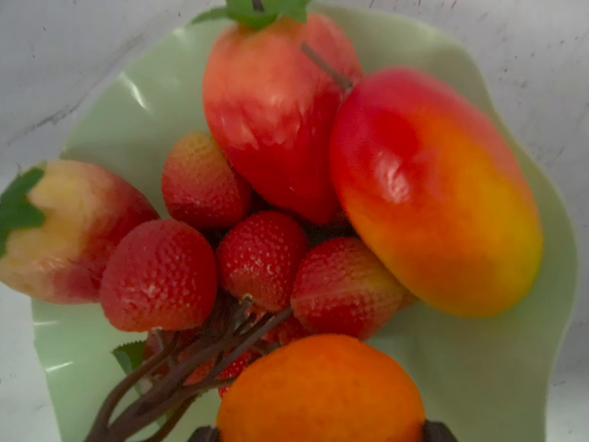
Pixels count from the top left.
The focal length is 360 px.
foreground pick, pixel (531, 307) vs pixel (32, 105): Pixel (531, 307).
line length pixel (534, 241) to pixel (161, 130): 17.2 cm.
pixel (253, 377) → pixel (32, 105) length: 30.0 cm.
depth at pixel (253, 377): 9.4 cm.
estimated depth of pixel (161, 130): 19.4 cm.
distance camera to pixel (534, 241): 9.5 cm.
pixel (545, 390) to pixel (479, 37) dist: 15.5 cm.
